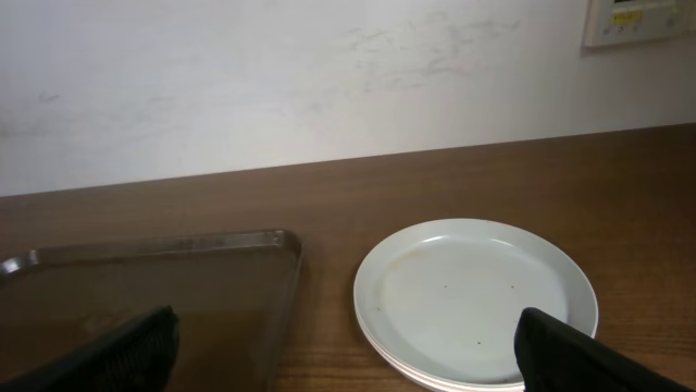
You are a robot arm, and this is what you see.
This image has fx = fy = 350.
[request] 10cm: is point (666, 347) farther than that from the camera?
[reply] Yes.
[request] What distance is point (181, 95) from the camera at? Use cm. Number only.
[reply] 58.1
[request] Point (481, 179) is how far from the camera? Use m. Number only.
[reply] 0.496
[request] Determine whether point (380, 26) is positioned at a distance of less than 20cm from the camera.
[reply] No.
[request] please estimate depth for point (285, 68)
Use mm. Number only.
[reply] 548
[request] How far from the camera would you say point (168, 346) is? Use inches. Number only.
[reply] 3.6
